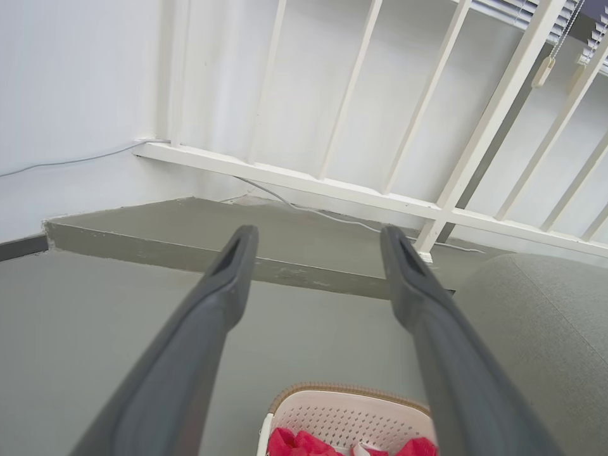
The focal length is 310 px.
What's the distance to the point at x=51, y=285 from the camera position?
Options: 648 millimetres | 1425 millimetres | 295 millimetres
648 millimetres
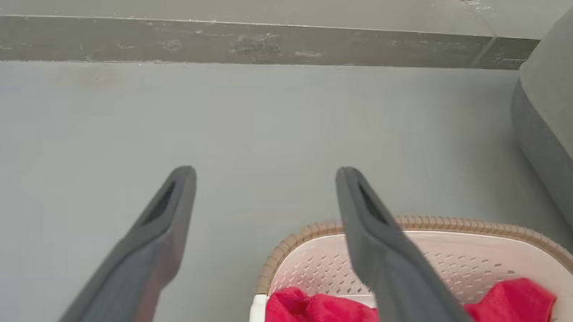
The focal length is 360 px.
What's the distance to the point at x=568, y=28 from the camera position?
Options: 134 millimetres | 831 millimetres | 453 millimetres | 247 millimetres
453 millimetres
